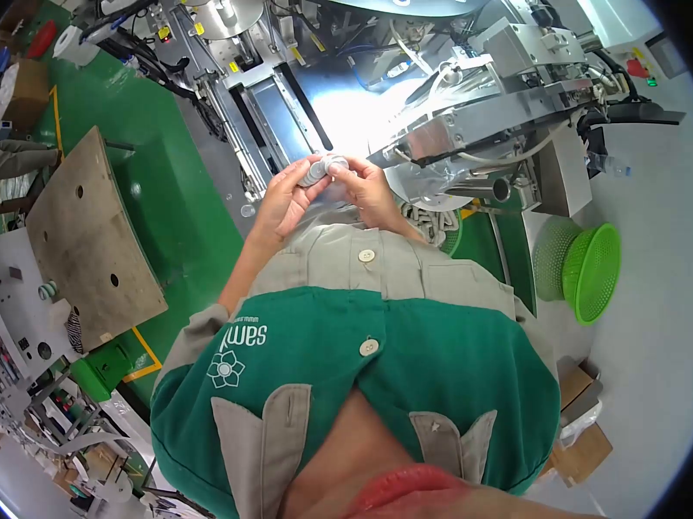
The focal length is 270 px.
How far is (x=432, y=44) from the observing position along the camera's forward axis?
27.98 inches

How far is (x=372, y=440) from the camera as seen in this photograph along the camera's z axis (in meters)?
0.151

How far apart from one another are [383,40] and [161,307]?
54.34 inches

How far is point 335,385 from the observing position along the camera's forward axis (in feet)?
0.493

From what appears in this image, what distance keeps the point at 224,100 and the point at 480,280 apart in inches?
26.38

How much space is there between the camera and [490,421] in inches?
6.22

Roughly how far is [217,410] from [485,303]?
0.831 ft

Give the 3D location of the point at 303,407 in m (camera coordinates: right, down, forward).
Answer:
(-0.024, 0.086, 0.137)

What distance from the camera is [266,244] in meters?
0.368

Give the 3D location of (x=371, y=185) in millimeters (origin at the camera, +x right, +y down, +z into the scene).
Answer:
(37, -107, 376)

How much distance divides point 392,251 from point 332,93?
524 millimetres

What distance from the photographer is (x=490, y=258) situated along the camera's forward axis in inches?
60.50

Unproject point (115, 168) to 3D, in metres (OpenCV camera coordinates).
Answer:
(-1.669, -0.690, 1.314)

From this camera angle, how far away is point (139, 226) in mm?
1309

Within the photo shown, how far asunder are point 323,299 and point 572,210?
364 millimetres

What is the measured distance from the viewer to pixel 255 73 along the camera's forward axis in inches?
19.52

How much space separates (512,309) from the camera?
9.83 inches

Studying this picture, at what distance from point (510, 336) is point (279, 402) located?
0.216 metres
